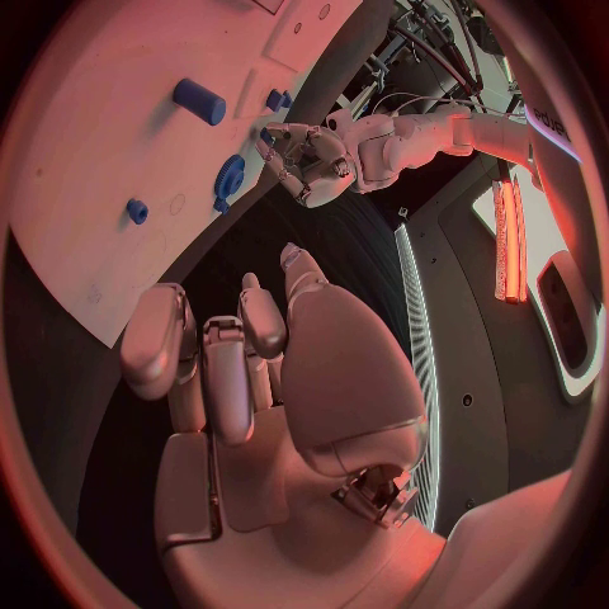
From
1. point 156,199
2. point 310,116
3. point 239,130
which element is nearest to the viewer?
point 156,199

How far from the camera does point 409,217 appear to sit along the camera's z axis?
8.795 ft

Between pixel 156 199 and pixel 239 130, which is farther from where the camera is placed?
pixel 239 130

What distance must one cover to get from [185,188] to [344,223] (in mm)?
1595

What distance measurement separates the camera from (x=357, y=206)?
1955 mm

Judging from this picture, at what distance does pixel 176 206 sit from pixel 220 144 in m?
0.08

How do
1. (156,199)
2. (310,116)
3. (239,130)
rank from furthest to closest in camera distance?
(310,116) → (239,130) → (156,199)

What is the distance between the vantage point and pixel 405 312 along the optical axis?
1.90 m

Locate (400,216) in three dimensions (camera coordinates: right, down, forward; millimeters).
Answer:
(1881, -1305, 2721)

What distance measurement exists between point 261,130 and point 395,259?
2595mm

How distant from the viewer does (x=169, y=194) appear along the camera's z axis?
131 millimetres

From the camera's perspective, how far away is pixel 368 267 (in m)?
1.60

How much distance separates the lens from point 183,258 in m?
0.25

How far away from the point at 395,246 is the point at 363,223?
1069 millimetres

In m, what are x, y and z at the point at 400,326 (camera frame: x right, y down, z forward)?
(1.091, 0.204, 1.663)

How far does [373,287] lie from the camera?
152.4cm

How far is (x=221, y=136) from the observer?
15.0 centimetres

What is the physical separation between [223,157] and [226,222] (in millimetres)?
198

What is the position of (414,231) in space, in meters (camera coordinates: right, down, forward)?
(1.968, -0.989, 2.455)

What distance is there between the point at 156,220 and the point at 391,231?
3315mm

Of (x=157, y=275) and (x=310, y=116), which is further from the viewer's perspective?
(x=310, y=116)

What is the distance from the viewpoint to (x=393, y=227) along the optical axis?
289.7 cm
